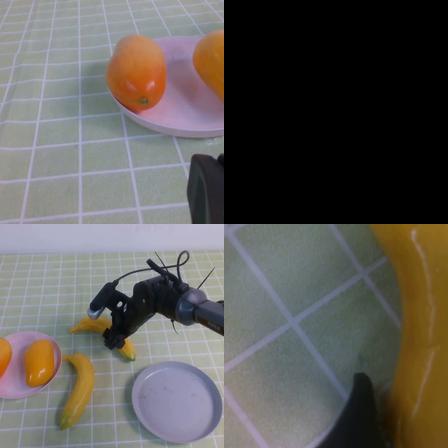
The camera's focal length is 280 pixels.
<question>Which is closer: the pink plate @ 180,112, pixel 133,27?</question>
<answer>The nearer one is the pink plate @ 180,112.</answer>
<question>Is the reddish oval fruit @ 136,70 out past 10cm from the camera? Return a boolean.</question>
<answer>true</answer>
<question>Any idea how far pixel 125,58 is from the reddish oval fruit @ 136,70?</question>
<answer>~2.3cm</answer>
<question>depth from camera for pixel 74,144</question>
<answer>29.1cm or so.</answer>
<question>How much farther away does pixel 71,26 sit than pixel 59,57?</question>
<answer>7.9cm more distance.</answer>
